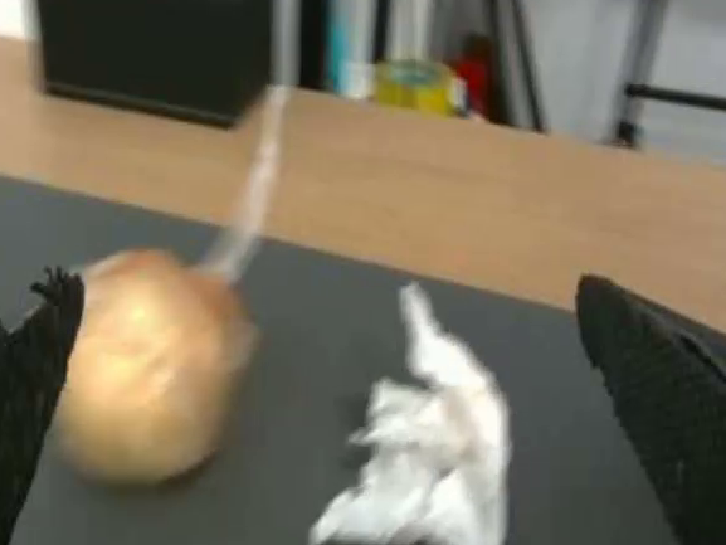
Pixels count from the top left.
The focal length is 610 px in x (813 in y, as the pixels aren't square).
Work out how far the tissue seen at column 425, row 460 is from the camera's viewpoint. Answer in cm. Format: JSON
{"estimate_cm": 24.6}
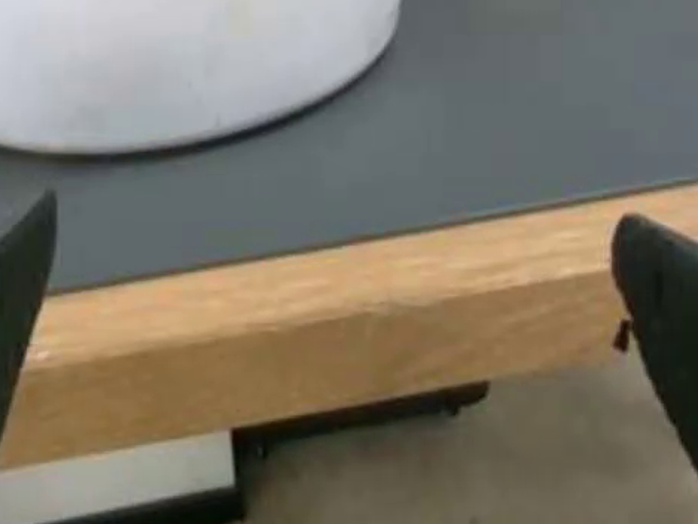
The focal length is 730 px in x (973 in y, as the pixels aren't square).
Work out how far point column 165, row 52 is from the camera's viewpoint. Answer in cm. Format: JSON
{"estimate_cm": 21.6}
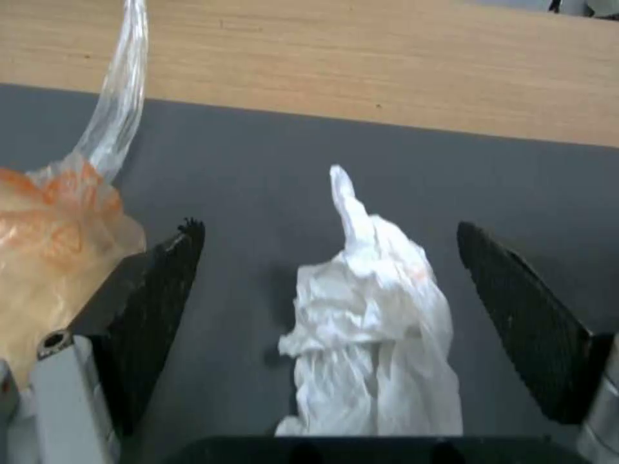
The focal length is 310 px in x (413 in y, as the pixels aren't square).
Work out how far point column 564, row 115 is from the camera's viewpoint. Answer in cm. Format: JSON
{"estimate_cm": 26.1}
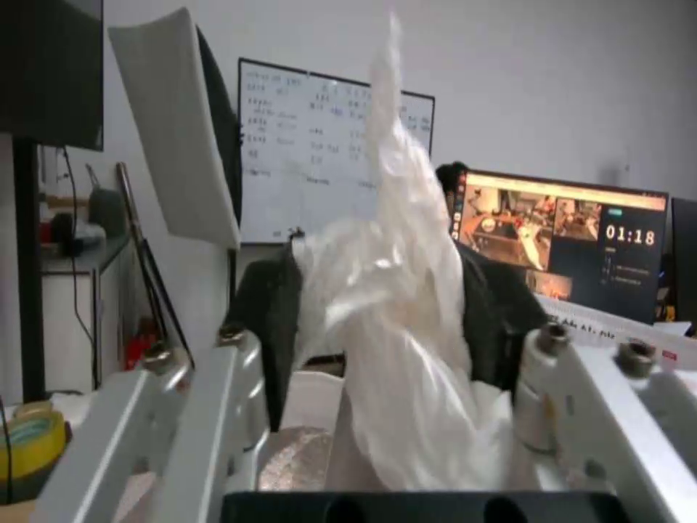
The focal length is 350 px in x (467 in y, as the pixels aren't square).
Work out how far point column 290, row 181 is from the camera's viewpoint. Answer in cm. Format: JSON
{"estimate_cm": 280.2}
